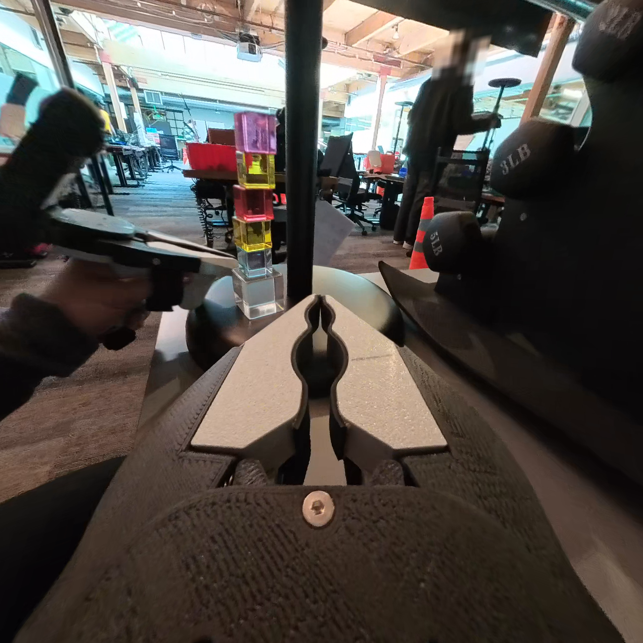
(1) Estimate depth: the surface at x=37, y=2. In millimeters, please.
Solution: Roughly 2544 mm.
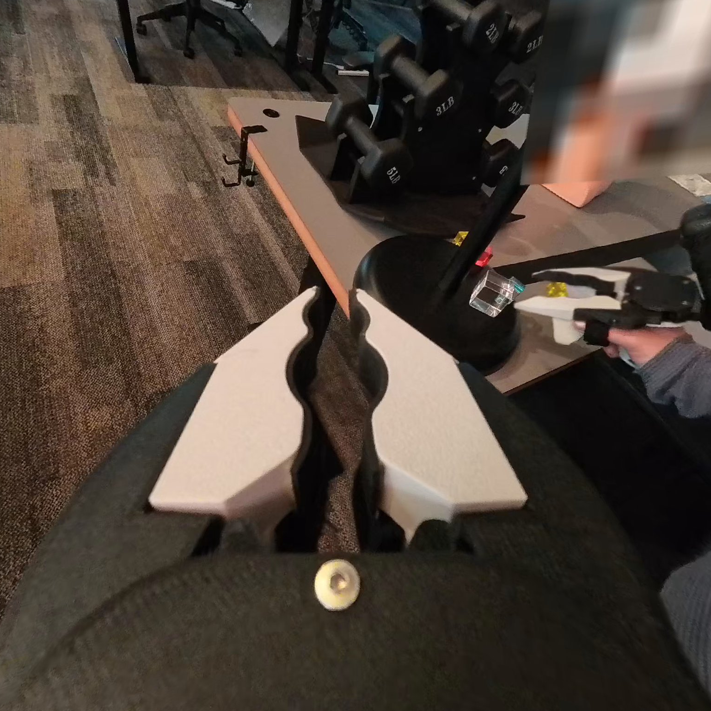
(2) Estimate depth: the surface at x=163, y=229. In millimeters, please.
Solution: Roughly 1401 mm.
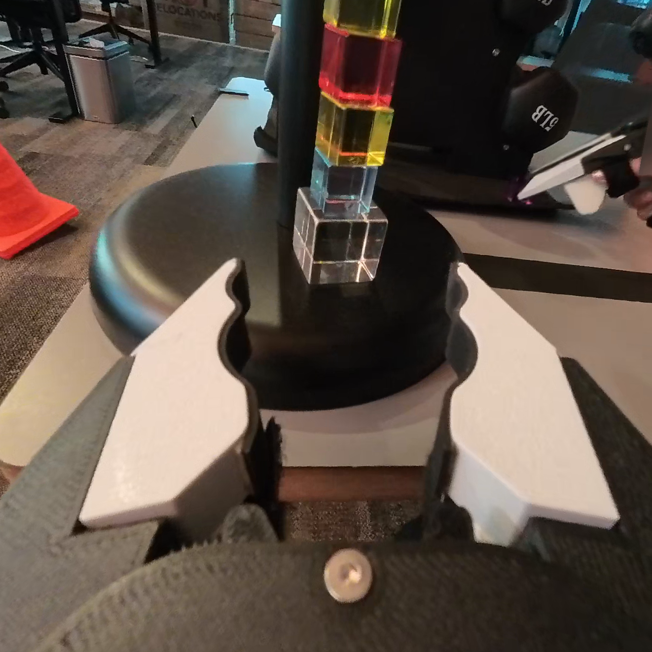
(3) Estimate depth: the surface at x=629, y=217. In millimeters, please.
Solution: Roughly 446 mm.
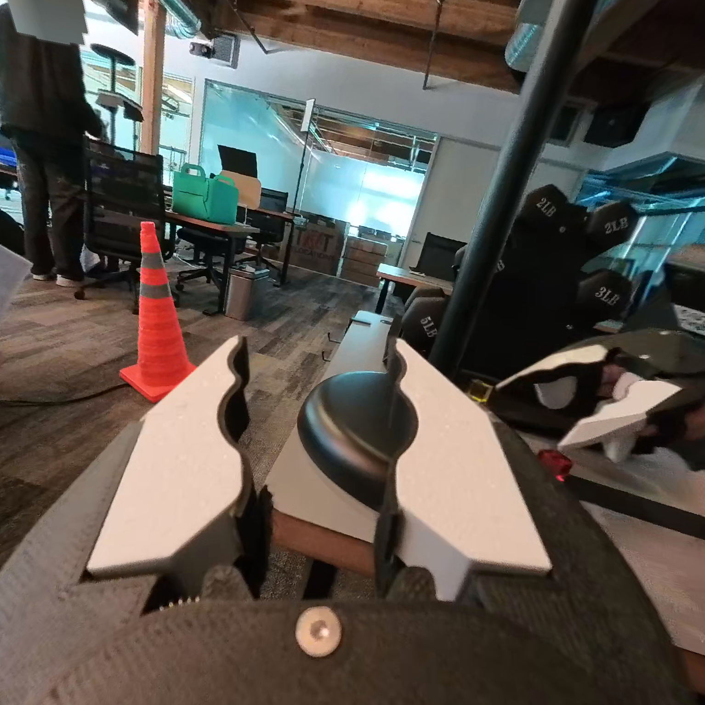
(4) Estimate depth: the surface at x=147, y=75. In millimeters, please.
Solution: Roughly 4737 mm.
